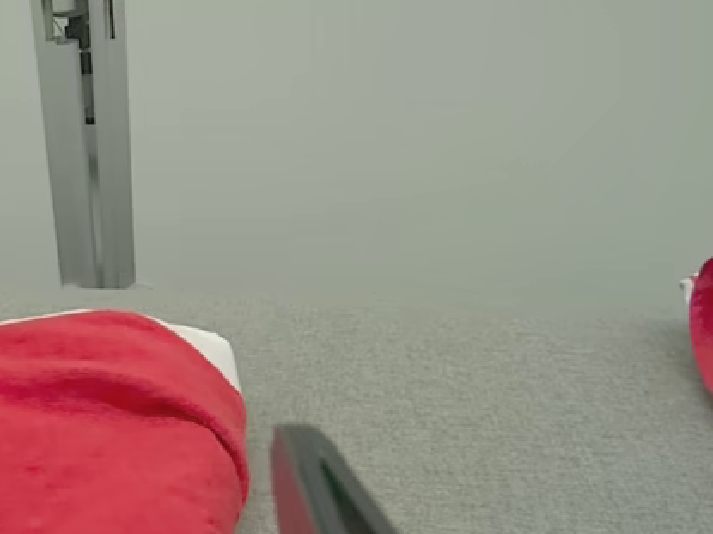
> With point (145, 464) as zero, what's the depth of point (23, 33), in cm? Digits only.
46.8
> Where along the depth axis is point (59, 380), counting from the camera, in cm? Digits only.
28.0
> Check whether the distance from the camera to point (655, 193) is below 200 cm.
Yes
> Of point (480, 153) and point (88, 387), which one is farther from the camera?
point (480, 153)
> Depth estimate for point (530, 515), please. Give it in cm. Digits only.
32.0
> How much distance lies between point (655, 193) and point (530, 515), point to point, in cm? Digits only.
55.3
